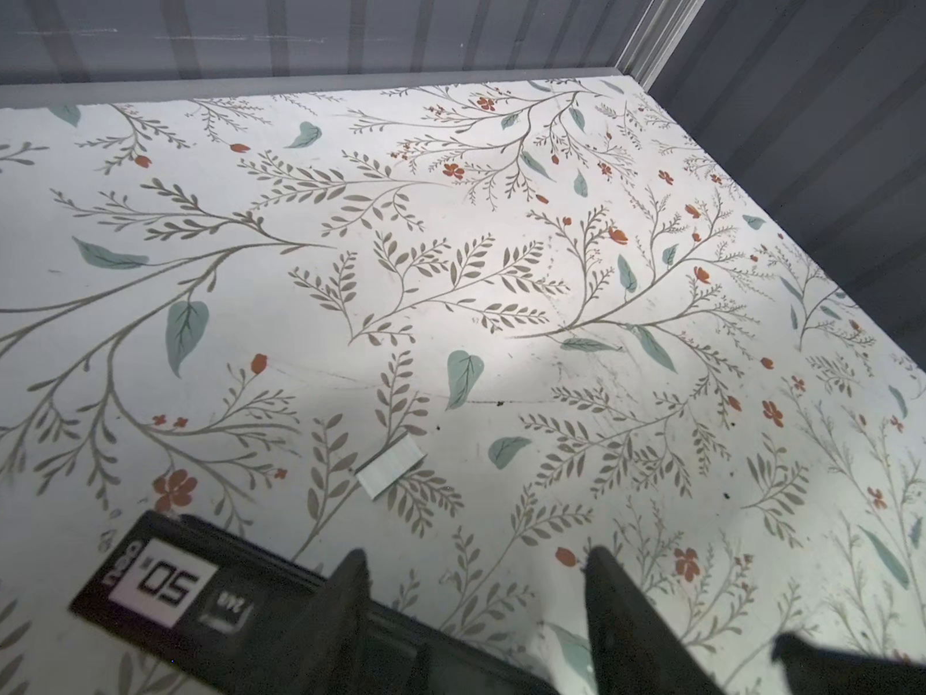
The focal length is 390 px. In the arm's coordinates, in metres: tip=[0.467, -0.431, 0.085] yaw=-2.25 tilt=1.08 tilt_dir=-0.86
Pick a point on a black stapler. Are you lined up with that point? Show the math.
Black stapler: pixel (161, 581)
Where the gripper would land, going straight down: (421, 592)
Error right in the picture: about -0.071 m
Error up in the picture: about -0.001 m
Picture right, in the arm's axes = (cos(yaw), sin(yaw)) = (cos(-2.25), sin(-2.25)) = (-0.628, -0.778)
Picture up, in the arm's axes = (-sin(yaw), cos(yaw)) = (0.778, -0.628)
Move = error right * picture right + error up * picture up = -0.071 * (-0.628, -0.778) + (-0.001) * (0.778, -0.628) = (0.044, 0.056) m
Target = tip + move = (0.467, -0.431) + (0.044, 0.056) = (0.511, -0.375) m
Length of the move = sqrt(0.044^2 + 0.056^2) = 0.071 m
Lined up (within 0.02 m)? 0.071 >= 0.02, so no
